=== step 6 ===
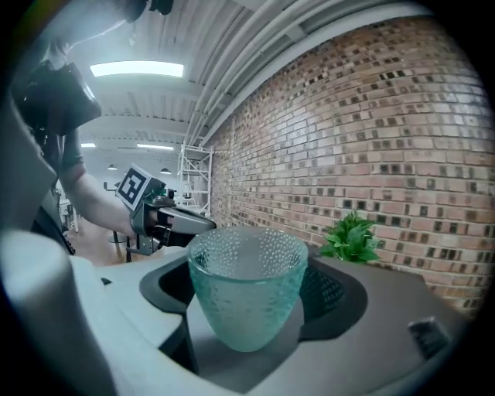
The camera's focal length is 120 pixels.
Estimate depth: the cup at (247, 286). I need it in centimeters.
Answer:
about 4.6 cm
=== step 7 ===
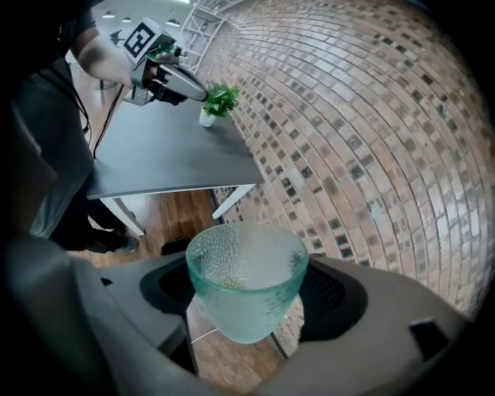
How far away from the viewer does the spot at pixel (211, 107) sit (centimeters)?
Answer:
about 49.7 cm
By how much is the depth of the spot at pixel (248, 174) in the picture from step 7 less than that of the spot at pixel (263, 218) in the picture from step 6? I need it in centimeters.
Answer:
42.1 cm
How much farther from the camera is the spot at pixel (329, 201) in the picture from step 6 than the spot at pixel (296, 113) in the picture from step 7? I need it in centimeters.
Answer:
10.6 cm
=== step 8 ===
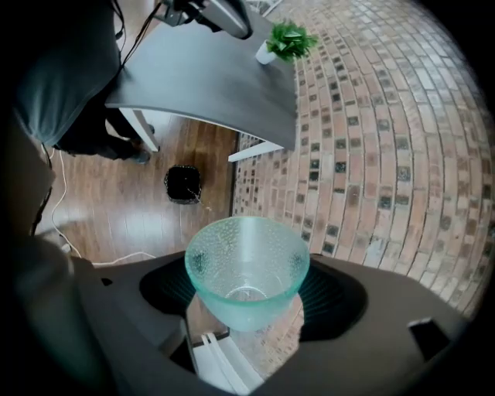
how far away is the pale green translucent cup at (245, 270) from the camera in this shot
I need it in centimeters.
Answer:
about 10.0 cm
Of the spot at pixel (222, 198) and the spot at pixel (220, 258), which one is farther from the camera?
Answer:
the spot at pixel (222, 198)
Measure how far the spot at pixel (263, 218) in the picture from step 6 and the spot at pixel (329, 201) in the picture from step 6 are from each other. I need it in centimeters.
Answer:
about 59.4 cm
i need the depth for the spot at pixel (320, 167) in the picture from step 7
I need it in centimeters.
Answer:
about 45.0 cm
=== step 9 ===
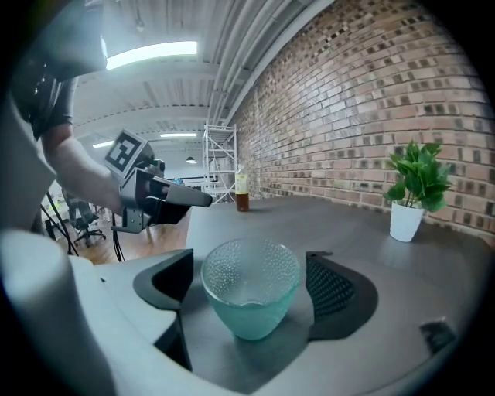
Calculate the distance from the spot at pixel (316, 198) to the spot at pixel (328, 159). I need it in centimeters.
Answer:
about 27.3 cm
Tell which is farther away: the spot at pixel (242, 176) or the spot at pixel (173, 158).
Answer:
the spot at pixel (173, 158)
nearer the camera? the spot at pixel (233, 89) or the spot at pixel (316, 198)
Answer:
the spot at pixel (316, 198)
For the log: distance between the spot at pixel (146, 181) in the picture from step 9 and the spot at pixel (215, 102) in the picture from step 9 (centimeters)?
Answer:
about 282.6 cm
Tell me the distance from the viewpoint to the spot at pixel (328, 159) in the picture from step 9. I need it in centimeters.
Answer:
about 64.7 cm
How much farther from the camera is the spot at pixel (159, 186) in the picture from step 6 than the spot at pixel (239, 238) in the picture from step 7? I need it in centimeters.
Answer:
11.0 cm
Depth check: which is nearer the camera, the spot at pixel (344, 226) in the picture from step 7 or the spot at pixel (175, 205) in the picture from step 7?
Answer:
the spot at pixel (344, 226) in the picture from step 7
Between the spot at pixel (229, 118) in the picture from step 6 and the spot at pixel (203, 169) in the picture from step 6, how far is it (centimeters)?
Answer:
about 151.0 cm
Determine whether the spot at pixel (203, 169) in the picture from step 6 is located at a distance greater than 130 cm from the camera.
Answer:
yep
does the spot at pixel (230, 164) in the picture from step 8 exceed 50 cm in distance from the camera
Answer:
yep
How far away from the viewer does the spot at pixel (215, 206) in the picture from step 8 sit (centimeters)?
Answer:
about 114.3 cm
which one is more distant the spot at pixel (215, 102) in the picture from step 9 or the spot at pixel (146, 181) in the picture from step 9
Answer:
the spot at pixel (215, 102) in the picture from step 9
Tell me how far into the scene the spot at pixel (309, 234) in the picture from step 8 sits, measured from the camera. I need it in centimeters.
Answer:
about 49.5 cm
